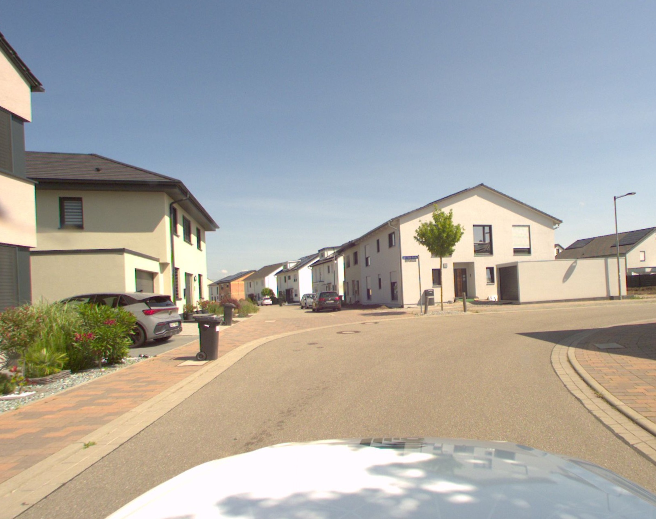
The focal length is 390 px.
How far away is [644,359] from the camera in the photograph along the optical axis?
6.34m

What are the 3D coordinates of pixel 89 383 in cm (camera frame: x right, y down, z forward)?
(-390, 207, 719)

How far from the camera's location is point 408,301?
26385 millimetres

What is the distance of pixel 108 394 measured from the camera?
6.31 metres

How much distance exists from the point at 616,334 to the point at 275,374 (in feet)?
29.8

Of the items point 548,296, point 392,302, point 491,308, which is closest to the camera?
point 491,308

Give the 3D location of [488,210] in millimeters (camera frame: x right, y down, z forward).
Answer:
(11973, -3588, 27933)

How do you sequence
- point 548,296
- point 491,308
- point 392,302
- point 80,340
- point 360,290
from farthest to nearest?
point 360,290
point 392,302
point 548,296
point 491,308
point 80,340

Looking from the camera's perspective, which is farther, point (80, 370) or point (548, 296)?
point (548, 296)

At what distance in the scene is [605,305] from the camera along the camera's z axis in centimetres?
1842

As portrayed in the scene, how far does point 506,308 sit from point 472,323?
6.88m

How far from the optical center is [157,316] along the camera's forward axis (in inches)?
456

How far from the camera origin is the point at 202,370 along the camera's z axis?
7.96 m

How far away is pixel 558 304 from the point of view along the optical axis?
67.2 feet

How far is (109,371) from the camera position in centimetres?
827

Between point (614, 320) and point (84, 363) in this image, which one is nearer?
point (84, 363)

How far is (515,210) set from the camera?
93.0 ft

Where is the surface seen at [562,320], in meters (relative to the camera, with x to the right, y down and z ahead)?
(8.94, 2.24, 13.68)

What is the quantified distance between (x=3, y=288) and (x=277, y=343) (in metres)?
5.97

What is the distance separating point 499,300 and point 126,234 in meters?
21.1

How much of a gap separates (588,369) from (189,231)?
846 inches

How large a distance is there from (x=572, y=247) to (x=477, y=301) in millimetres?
51999

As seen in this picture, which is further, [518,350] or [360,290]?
[360,290]
